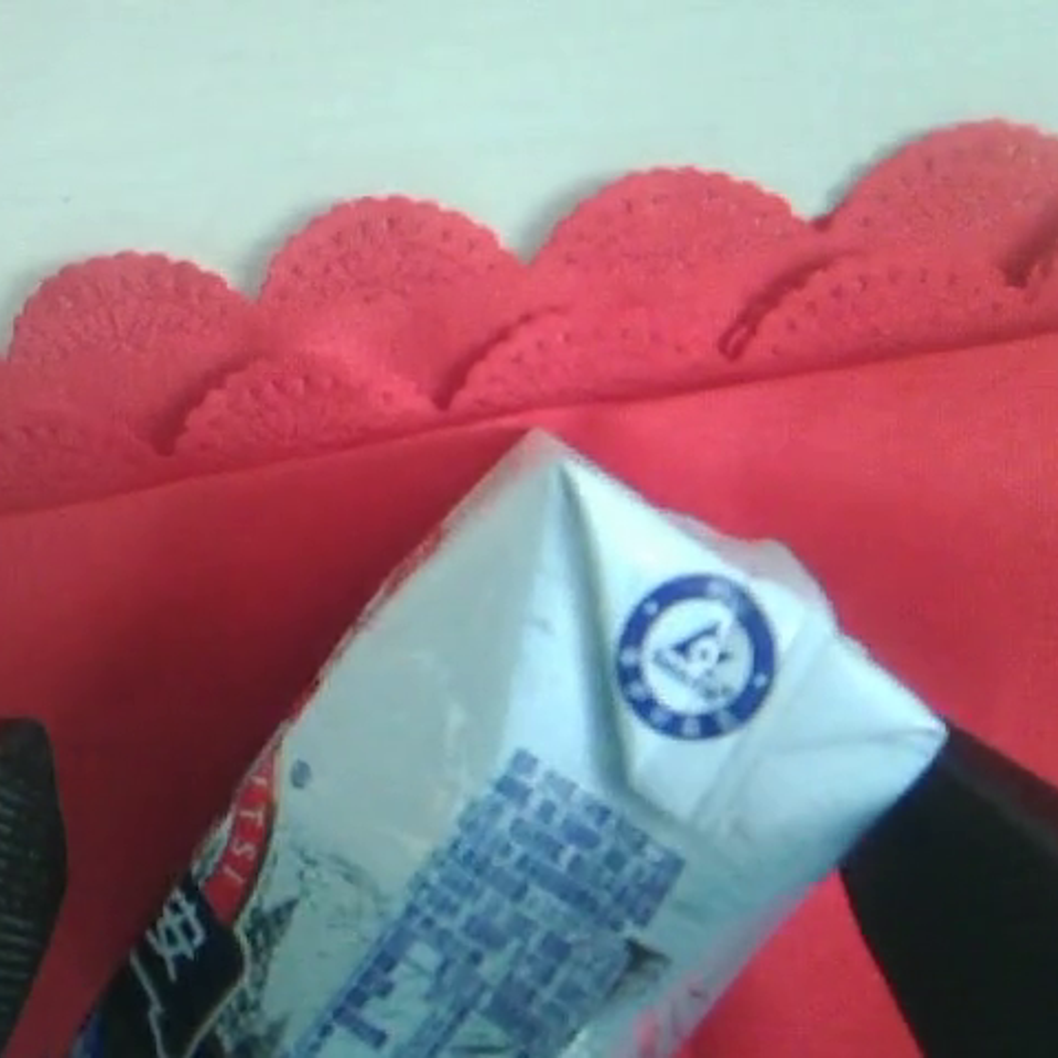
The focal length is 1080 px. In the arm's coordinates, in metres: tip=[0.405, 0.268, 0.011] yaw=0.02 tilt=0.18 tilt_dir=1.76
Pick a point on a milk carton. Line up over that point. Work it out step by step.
Milk carton: at (552, 816)
Where the gripper would land: (448, 790)
Offset right in the picture ≈ 0.008 m
Offset up in the picture ≈ 0.010 m (measured in the arm's xy plane; from this camera angle, the point appears below the landing spot)
Picture right, in the arm's axes = (cos(yaw), sin(yaw)) = (cos(0.02), sin(0.02)) = (1.000, 0.020)
Picture up, in the arm's axes = (-sin(yaw), cos(yaw)) = (-0.020, 1.000)
Move = offset right × picture right + offset up × picture up = 0.008 × (1.000, 0.020) + 0.010 × (-0.020, 1.000) = (0.008, 0.010) m
New position = tip + move = (0.405, 0.268) + (0.008, 0.010) = (0.413, 0.278) m
Length of the move = √(0.008² + 0.010²) = 0.013 m
Lined up to begin with (within 0.02 m)? 0.013 < 0.02, so yes
